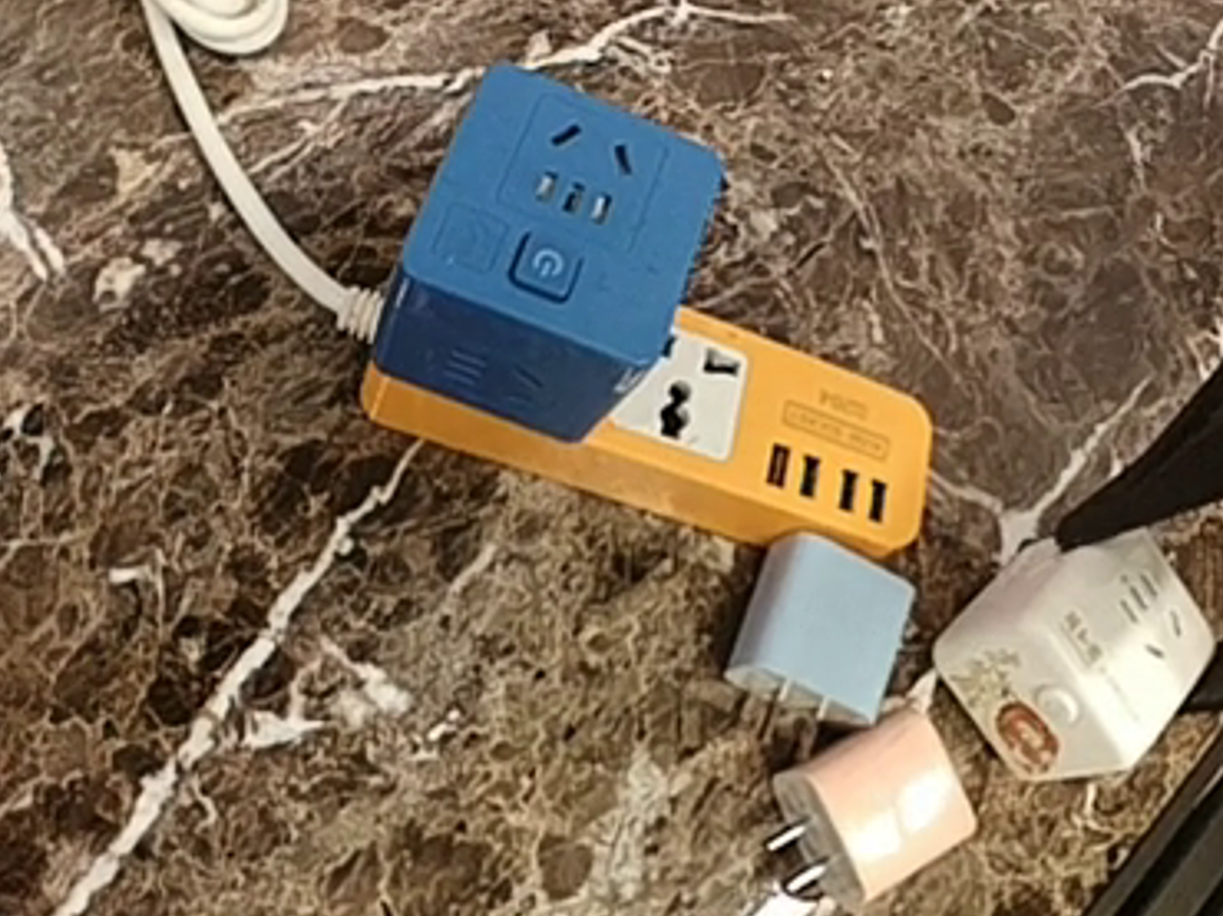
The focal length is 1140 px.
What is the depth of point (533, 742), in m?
0.29
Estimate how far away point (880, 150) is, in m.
0.39
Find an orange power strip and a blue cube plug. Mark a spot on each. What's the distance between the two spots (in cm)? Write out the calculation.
Orange power strip: pixel (751, 441), depth ≈ 30.5 cm
Blue cube plug: pixel (560, 226), depth ≈ 22.7 cm
Gap in the image plane ≈ 5.3 cm
Depth gap = 30.5 - 22.7 = 7.8 cm
Total distance = √(gap in the image plane² + depth gap²) = √(5.3² + 7.8²) = 9.4 cm
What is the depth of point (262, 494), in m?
0.28
